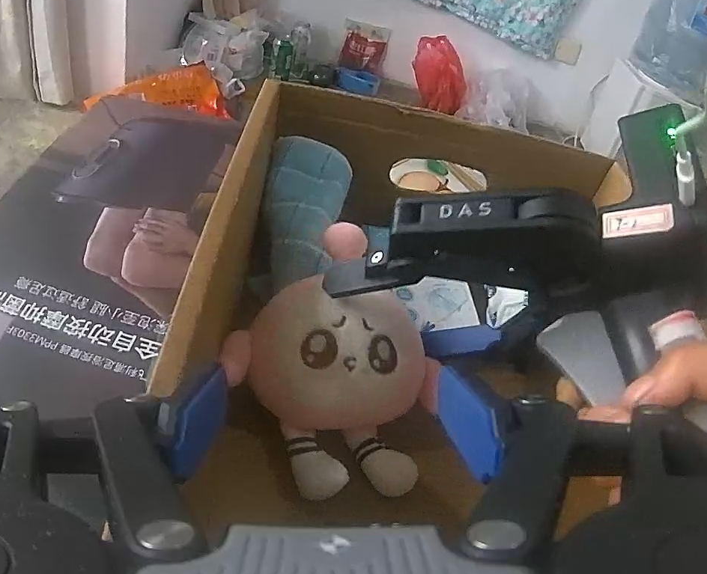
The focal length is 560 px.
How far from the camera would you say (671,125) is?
0.670ft

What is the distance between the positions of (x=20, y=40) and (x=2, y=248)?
1.13 metres

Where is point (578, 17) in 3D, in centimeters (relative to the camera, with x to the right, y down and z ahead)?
(74.1, -85.6, 156.8)

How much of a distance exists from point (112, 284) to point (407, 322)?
25.0 cm

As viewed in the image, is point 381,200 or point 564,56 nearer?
point 381,200

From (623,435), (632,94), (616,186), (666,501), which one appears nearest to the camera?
(666,501)

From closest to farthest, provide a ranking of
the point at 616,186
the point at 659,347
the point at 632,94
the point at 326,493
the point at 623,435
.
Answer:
the point at 623,435, the point at 659,347, the point at 326,493, the point at 616,186, the point at 632,94

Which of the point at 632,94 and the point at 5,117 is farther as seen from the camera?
the point at 632,94

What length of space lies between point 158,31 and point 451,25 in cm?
92.1

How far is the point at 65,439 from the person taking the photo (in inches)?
3.43

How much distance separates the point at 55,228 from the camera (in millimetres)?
446

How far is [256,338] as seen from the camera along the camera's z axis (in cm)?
30.1

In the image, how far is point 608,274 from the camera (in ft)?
0.71

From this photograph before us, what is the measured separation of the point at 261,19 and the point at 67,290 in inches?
58.94

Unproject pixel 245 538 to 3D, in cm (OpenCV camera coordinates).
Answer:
(-1.3, 3.1, 6.3)

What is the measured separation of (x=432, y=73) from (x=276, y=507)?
1.59 m

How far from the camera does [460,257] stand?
228 millimetres

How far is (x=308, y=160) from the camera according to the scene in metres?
0.40

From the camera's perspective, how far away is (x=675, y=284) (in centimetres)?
21.0

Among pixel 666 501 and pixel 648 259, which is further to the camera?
pixel 648 259

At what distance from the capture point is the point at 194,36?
1549 mm

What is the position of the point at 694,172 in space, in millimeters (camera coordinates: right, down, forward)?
(137, -43, 192)
